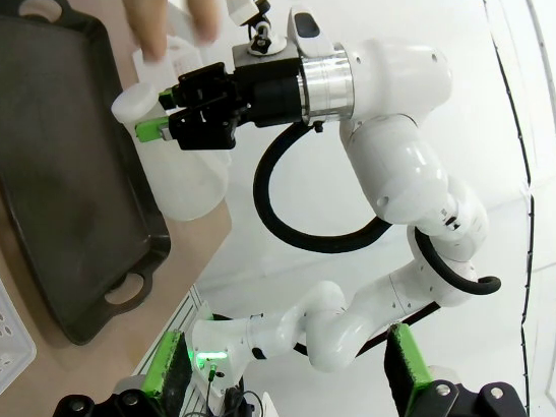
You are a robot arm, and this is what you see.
please estimate depth for the held flask at (184, 168) -> Approx. 41.4 centimeters.
Say the depth of the spot at (532, 231). -> Approx. 150.9 centimeters.
Given the spot at (544, 82) and the spot at (164, 81), return the one closer to the camera. -> The spot at (164, 81).
Distance between the spot at (164, 81) and the spot at (37, 310) please -> Approx. 45.2 centimeters.
Between the spot at (109, 18) and the held flask at (184, 168), what's the distance? -> Approx. 39.3 centimeters.
does the spot at (517, 275) exceed 90 centimeters in distance from the camera
Yes or no? -> Yes.
